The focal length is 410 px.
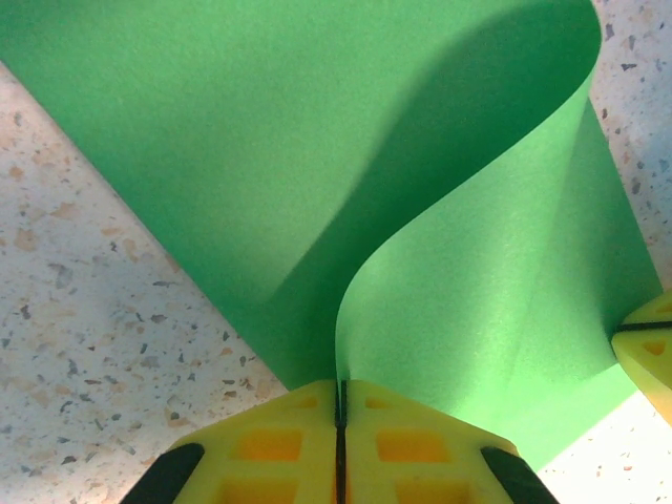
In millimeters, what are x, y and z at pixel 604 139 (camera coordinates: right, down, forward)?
(67, -28, 100)

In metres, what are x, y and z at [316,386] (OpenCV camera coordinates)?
(-0.004, 0.028, 0.084)

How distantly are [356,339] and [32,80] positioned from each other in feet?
0.257

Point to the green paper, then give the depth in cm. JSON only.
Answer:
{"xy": [471, 303], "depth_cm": 9.4}

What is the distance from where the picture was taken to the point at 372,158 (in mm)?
87

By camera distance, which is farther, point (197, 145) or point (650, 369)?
point (650, 369)

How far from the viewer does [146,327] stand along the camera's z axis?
8.5 centimetres

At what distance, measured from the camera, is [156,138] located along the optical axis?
0.076 metres

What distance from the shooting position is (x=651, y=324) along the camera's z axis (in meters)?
0.107

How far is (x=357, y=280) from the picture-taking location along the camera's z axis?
8.9 centimetres

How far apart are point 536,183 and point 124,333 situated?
0.094 metres

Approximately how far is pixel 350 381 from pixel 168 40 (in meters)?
0.074

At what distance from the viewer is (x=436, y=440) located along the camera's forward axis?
6.7 cm

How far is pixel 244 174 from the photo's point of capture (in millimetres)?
81

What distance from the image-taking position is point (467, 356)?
9.8cm

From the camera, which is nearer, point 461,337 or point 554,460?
point 461,337

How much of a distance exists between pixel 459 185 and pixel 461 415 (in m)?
0.057
